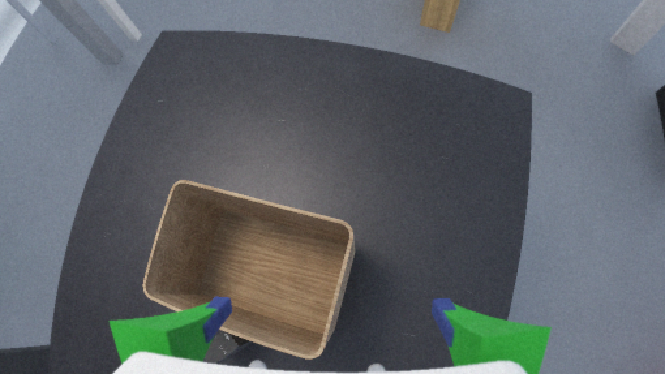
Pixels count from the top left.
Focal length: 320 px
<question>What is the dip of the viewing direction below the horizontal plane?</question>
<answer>72°</answer>
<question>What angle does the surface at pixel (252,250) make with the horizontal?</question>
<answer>0°</answer>
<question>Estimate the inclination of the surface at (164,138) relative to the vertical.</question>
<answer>90°</answer>
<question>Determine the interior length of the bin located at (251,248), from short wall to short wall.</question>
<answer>7 inches</answer>
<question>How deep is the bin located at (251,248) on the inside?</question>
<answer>5 inches</answer>
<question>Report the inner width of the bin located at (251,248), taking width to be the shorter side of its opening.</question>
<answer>5 inches</answer>
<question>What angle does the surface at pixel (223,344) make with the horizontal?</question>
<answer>0°</answer>
